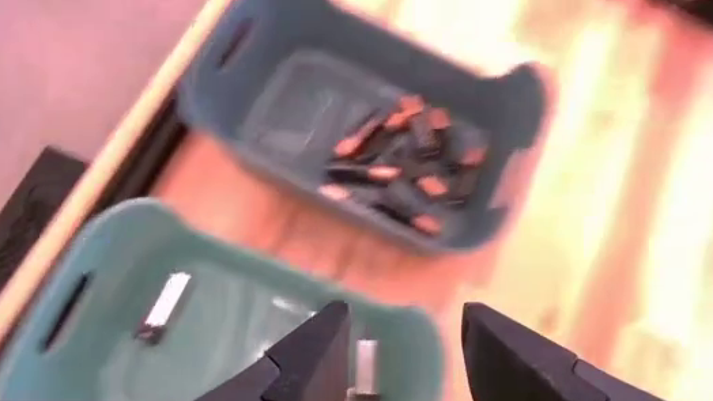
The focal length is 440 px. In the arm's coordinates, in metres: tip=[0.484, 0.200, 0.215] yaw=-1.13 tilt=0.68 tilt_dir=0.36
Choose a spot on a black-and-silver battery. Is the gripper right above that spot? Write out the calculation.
Black-and-silver battery: pixel (368, 344)
Where the gripper would land: (367, 370)
Error right in the image ≈ 0.000 m
Error up in the image ≈ 0.017 m
Image right, in the arm's axes = (cos(yaw), sin(yaw)) = (cos(-1.13), sin(-1.13)) = (0.427, -0.904)
Image up, in the arm's axes = (-sin(yaw), cos(yaw)) = (0.904, 0.427)
Move = error right * image right + error up * image up = 0.000 * (0.427, -0.904) + 0.017 * (0.904, 0.427) = (0.015, 0.007) m
Target = tip + move = (0.484, 0.200) + (0.015, 0.007) = (0.499, 0.207) m
Distance to move = sqrt(0.015^2 + 0.007^2) = 0.017 m
Lined up (within 0.02 m)? 0.017 < 0.02, so yes
